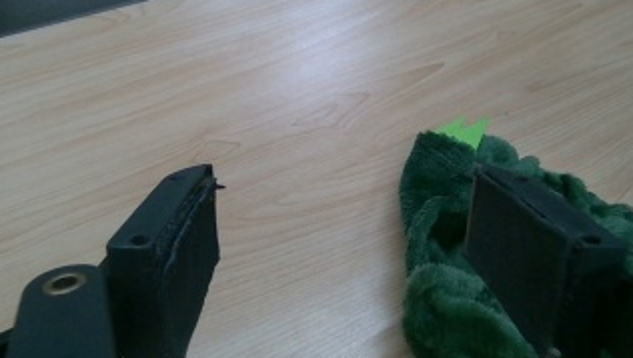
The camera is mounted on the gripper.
How far does the point at (441, 49) lie from the point of view of this shot, in m? A rough figure will do. -> 0.34 meters
How far does the tag at (467, 133) lie from the point of view of this shot, in m? A rough figure will do. -> 0.24 meters
How far does the cloth at (463, 321) lie from the point of view of this shot, in m? A rough figure will do. -> 0.16 meters
How far does the point at (535, 165) lie from the point of view of this shot, in m? A rough figure will do. -> 0.24 meters
